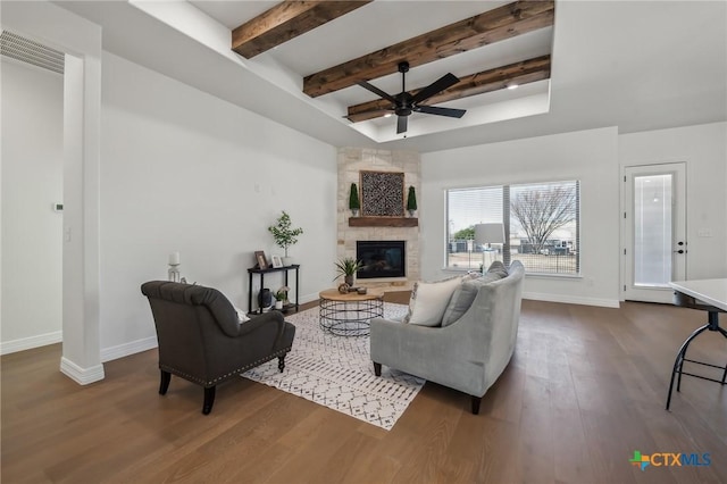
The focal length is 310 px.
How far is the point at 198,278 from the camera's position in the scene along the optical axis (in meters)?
3.84

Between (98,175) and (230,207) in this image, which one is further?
(230,207)

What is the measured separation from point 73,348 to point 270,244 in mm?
2604

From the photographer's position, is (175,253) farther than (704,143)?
No

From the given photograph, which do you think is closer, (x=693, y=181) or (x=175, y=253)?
(x=175, y=253)

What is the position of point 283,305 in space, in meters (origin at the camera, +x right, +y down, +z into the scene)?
(-1.25, 0.99, 4.78)

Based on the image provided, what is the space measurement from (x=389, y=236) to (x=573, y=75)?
12.9 feet

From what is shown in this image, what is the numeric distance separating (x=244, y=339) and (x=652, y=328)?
492 cm

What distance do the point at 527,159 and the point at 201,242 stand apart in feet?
18.4

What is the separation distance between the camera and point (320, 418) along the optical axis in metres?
2.08

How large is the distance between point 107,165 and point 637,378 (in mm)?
5232

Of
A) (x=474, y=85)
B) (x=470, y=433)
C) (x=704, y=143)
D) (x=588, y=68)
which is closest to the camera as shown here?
(x=470, y=433)

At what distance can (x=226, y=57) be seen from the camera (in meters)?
3.16

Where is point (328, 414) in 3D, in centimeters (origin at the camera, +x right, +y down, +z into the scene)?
(-24, 120, 213)

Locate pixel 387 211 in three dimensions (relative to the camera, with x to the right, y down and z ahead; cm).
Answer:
(52, -64, 645)

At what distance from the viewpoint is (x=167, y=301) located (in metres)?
2.18

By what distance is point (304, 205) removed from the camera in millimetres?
5520

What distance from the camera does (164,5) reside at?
2621 millimetres

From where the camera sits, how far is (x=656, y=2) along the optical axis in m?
2.37

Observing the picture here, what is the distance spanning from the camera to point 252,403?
226 cm

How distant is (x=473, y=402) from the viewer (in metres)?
2.13

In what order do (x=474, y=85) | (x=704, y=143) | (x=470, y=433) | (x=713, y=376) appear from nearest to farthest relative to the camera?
(x=470, y=433)
(x=713, y=376)
(x=474, y=85)
(x=704, y=143)

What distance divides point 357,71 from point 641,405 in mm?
4169
